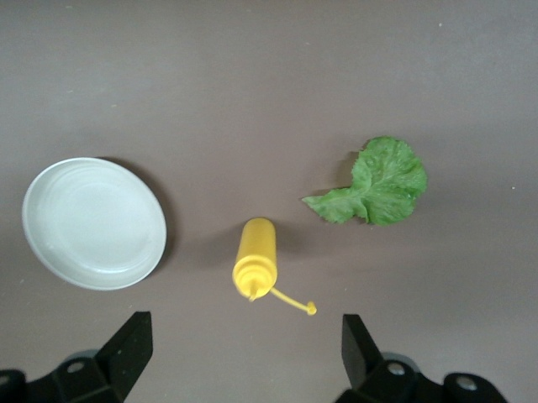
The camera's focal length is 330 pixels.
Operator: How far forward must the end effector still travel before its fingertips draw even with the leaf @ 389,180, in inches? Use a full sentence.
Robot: Projected onto the approach axis, the distance from the fingertips to the leaf @ 389,180 comes to 11.5 in.
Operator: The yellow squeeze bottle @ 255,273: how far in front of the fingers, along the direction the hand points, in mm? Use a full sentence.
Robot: The fingertips would draw even with the yellow squeeze bottle @ 255,273 after a forward move of 170 mm.
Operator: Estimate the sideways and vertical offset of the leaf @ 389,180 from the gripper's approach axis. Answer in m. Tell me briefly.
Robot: Move the gripper 0.177 m right and 0.057 m up.
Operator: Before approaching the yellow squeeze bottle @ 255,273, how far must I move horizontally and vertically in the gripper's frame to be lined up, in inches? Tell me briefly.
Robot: Move 0.2 in left and 1.3 in down.
